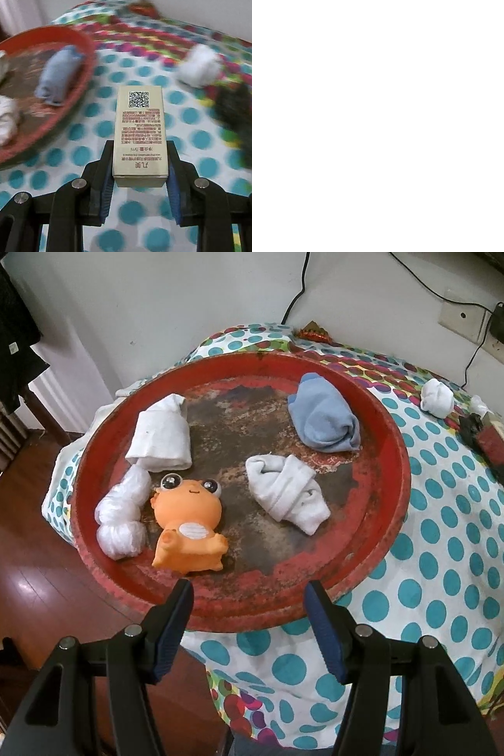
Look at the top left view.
* **more remote of the blurred dark cloth @ (250,123) and the small cream box @ (140,116):** the blurred dark cloth
* **the small cream box @ (140,116) width:** 28 millimetres
* **the rolled white sock @ (200,66) camera distance:** 226 millimetres
* **the rolled white sock @ (200,66) real width:** 50 millimetres
